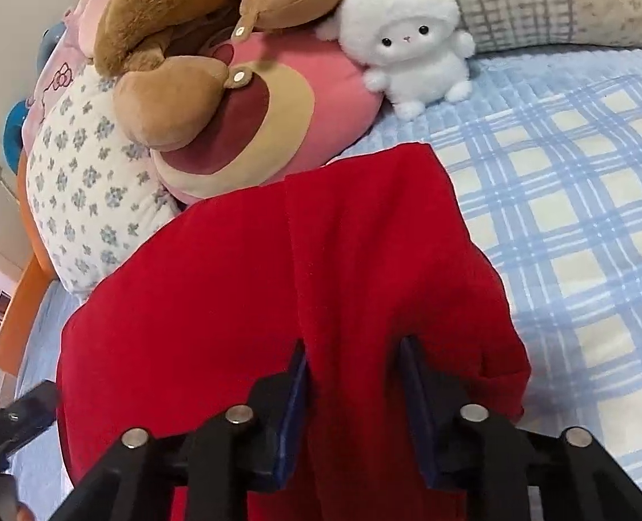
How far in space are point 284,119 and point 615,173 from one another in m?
0.303

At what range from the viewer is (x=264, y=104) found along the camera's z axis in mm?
335

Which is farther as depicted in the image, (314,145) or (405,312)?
(314,145)

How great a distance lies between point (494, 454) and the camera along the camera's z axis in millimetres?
58

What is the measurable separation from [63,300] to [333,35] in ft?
3.136

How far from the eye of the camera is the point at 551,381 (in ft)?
0.460

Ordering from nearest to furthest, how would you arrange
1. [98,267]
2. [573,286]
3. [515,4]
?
[573,286]
[515,4]
[98,267]

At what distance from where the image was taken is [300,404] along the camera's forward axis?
0.303 feet

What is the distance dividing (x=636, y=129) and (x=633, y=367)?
0.197m

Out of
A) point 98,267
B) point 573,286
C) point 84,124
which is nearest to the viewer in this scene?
point 573,286

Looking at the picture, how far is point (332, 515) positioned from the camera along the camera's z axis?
8.7 centimetres

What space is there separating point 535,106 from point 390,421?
30.6cm

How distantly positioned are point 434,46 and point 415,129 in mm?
92

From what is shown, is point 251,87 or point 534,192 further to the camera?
point 251,87

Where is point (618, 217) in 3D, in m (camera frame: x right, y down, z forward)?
(0.184, -0.027, 0.161)

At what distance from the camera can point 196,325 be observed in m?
0.130

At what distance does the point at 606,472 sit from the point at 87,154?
651mm

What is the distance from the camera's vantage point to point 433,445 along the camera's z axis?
68mm

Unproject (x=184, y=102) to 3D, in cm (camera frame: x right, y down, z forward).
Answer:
(-14.2, -15.8, 31.5)

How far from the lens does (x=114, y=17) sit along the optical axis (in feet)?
0.860

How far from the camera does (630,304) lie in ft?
0.434

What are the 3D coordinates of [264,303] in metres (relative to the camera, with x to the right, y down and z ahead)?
(-0.020, 0.015, 0.127)

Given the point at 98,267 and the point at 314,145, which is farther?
the point at 98,267
